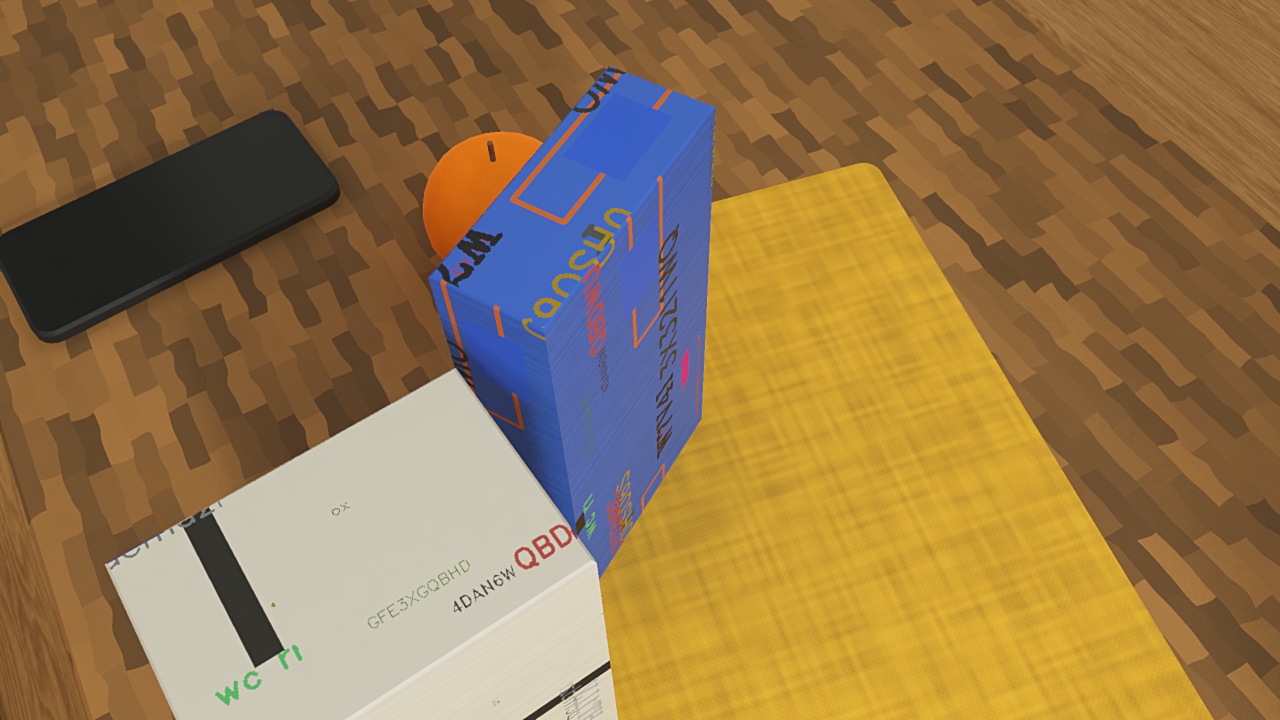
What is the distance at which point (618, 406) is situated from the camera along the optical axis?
1.186ft

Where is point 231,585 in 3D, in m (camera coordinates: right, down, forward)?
(-0.093, 0.051, 0.255)

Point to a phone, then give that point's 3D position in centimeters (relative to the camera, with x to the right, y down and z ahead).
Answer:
(163, 224), at (-22.4, -6.4, 52.8)

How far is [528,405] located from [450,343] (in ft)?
0.092

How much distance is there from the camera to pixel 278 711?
0.239 metres

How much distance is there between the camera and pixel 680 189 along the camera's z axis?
1.070 feet

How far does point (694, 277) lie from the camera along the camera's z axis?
37.6 cm

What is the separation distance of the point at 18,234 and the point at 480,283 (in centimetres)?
34.7

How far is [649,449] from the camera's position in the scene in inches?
16.45

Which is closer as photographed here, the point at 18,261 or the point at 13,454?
the point at 13,454

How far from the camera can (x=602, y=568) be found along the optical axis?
1.412 ft

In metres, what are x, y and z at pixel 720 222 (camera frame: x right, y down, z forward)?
(0.038, -0.065, 0.532)

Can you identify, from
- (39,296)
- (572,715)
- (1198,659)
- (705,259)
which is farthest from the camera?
(39,296)

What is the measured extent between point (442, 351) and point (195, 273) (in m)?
0.126

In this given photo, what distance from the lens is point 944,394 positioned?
1.564 feet

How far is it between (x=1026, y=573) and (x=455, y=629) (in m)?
0.265

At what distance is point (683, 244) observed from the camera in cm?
35.0

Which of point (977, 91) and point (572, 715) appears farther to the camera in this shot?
point (977, 91)
